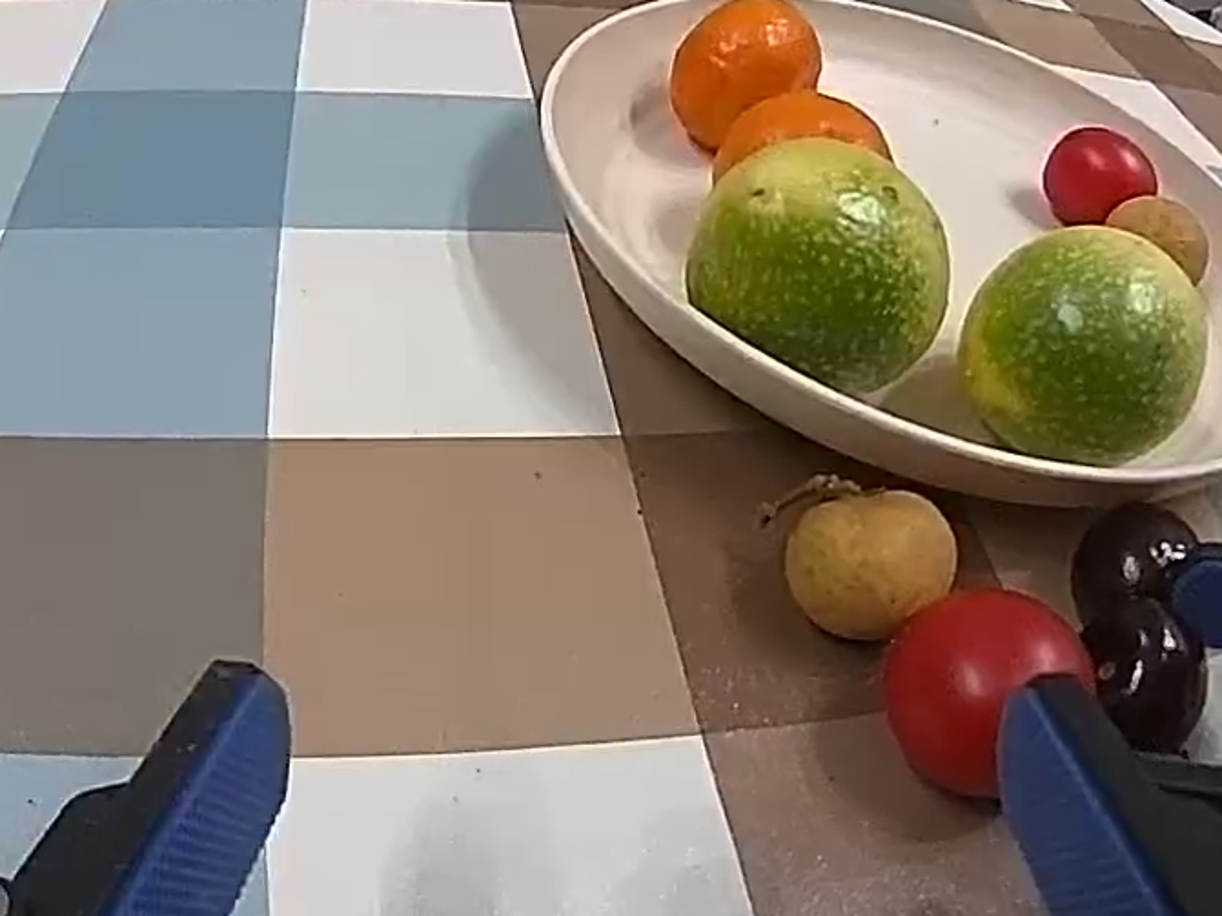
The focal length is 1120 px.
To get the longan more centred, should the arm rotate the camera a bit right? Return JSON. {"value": "yes"}
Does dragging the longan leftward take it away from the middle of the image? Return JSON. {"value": "no"}
